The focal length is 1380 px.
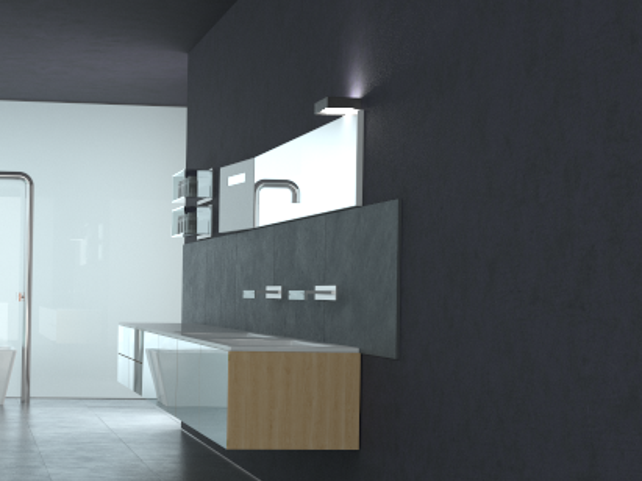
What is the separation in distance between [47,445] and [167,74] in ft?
16.3

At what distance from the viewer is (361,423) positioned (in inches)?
300

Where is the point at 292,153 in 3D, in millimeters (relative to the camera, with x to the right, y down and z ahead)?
(-191, -572, 9214)

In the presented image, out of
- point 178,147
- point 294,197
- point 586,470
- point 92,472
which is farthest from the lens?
point 178,147

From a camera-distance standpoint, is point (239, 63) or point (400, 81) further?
point (239, 63)

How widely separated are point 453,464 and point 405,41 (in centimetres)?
217

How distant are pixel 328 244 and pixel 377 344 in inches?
45.8

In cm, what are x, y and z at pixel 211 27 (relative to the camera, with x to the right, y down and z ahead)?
(-100, -194, 1260)

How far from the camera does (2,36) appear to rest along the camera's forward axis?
513 inches

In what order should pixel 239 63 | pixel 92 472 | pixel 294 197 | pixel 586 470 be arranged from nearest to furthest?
pixel 586 470
pixel 294 197
pixel 92 472
pixel 239 63

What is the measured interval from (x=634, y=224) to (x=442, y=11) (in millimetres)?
2175

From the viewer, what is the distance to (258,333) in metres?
10.1

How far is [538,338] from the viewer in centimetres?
537

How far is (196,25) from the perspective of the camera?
41.1 feet

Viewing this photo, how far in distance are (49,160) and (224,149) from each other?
6.09 m

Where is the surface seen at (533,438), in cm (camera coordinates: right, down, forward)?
(80, 75, 539)

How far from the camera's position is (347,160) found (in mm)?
7908

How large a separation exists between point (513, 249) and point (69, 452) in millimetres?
6795

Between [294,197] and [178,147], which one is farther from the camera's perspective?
[178,147]

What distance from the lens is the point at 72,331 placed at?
17.4 meters

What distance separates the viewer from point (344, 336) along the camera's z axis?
26.0 feet

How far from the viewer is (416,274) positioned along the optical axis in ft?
22.3
